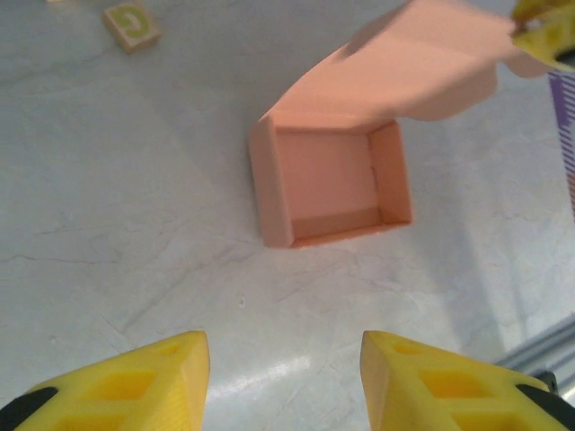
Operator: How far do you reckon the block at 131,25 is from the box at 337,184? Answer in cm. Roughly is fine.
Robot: Going straight from the block at 131,25 to the box at 337,184 covers 22 centimetres.
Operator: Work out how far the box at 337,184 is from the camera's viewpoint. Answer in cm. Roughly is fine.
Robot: Looking through the camera, the box at 337,184 is about 35 centimetres away.
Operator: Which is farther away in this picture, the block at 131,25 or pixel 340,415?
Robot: Between the block at 131,25 and pixel 340,415, the one lying at greater depth is pixel 340,415.
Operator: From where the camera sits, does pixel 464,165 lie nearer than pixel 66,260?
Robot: no
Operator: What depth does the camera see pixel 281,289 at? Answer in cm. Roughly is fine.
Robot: Pixel 281,289 lies at roughly 32 centimetres from the camera.
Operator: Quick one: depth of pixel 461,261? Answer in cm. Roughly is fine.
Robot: The depth of pixel 461,261 is 44 centimetres.
